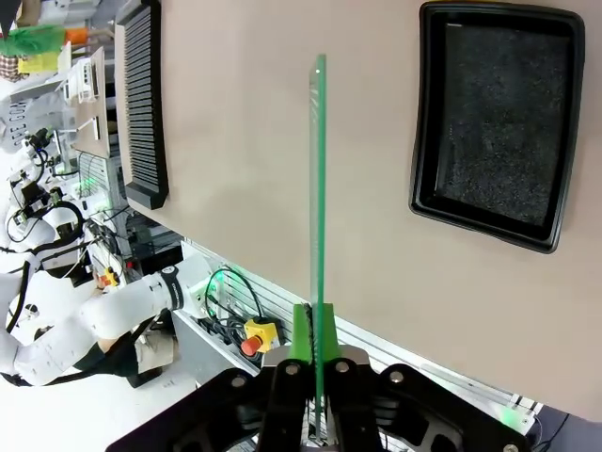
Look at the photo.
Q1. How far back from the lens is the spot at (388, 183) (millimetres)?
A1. 341 mm

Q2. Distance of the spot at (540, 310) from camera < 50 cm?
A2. Yes

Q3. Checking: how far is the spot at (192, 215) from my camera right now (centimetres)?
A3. 66.4 cm

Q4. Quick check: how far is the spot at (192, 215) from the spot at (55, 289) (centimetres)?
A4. 427.6 cm

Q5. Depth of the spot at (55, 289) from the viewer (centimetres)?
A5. 357.8 cm

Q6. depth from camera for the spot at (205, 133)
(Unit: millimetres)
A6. 551 mm

